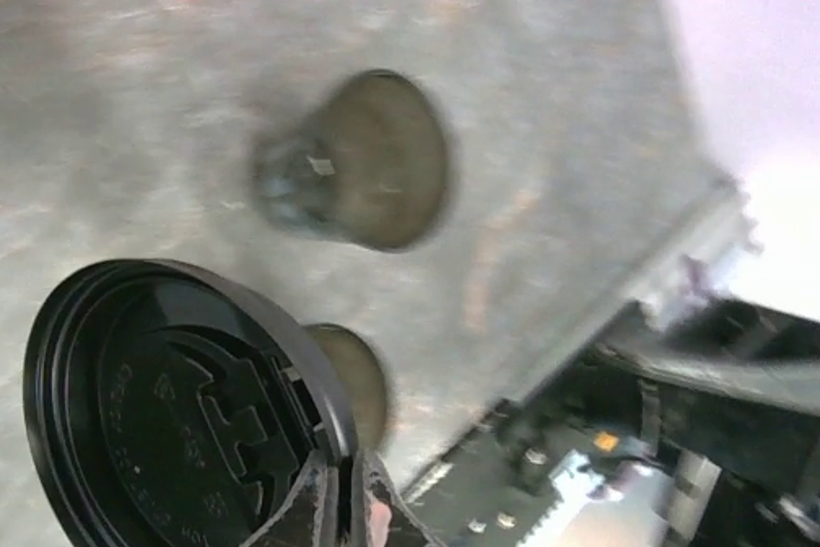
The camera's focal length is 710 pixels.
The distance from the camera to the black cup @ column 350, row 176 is 43.0cm.
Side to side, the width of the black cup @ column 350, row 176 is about 9.5cm.
